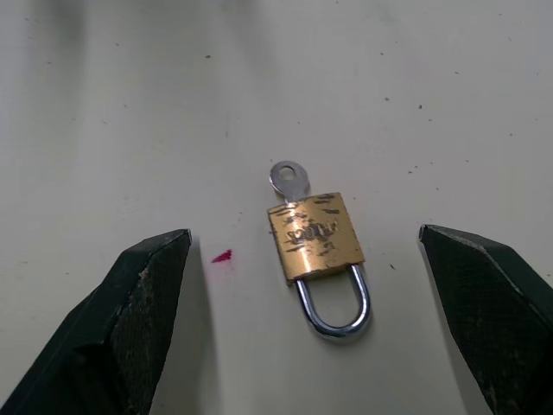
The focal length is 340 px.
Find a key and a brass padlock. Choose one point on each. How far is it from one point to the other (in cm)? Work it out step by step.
Key: pixel (289, 181), depth ≈ 11.3 cm
Brass padlock: pixel (316, 236), depth ≈ 9.9 cm
Gap in the image plane ≈ 1.8 cm
Depth gap = 11.3 - 9.9 = 1.4 cm
Distance = sqrt(gap in the image plane^2 + depth gap^2) = sqrt(1.8^2 + 1.4^2) = 2.3 cm
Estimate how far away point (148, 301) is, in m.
0.071
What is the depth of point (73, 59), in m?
0.139
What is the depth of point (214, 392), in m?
0.090
